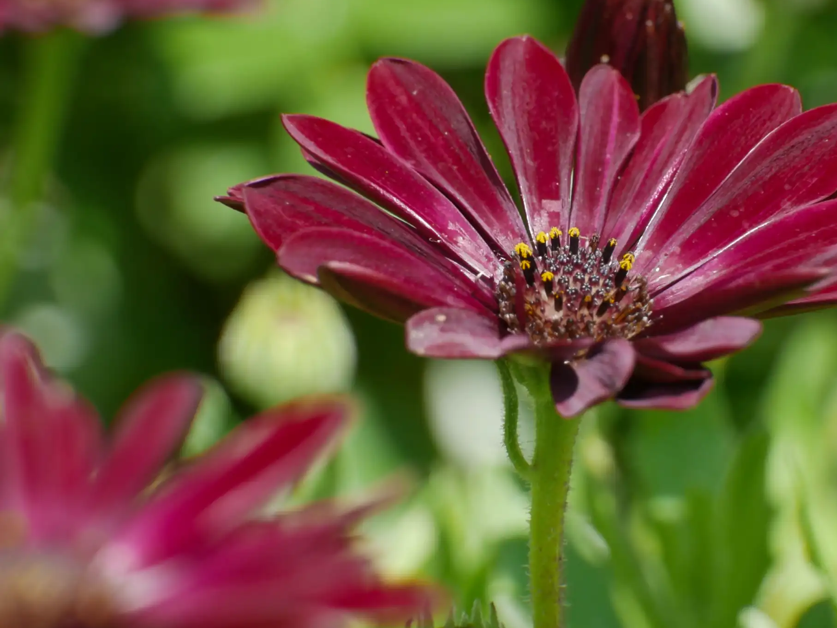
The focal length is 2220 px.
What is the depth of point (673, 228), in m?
0.183
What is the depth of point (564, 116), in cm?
18.2
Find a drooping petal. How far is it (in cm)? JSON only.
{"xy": [390, 185], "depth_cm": 17.3}
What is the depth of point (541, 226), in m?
0.191
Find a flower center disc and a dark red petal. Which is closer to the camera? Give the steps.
Flower center disc: at (571, 289), depth ≈ 18.6 cm
Dark red petal: at (233, 480), depth ≈ 14.3 cm
Compare the depths: 14.3 < 18.6
Closer to the camera: dark red petal
